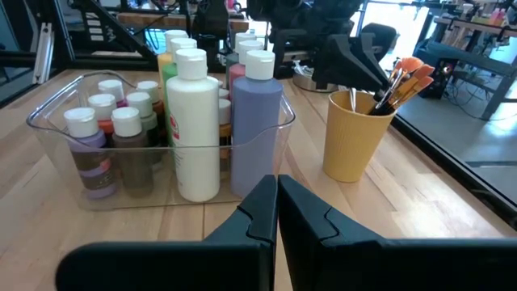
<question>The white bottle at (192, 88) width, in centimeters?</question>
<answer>The white bottle at (192, 88): about 4.5 centimeters.</answer>
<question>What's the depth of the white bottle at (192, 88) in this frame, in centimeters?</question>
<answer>Maybe 22.9 centimeters.</answer>
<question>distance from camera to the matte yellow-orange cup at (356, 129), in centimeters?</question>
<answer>30.2 centimeters or so.</answer>
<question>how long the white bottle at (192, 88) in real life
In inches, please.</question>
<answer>It's about 6.4 inches long.</answer>
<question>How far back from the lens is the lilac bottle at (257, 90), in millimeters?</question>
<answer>242 millimeters or so.</answer>
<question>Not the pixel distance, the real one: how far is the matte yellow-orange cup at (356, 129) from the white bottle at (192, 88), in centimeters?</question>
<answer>approx 18.9 centimeters</answer>
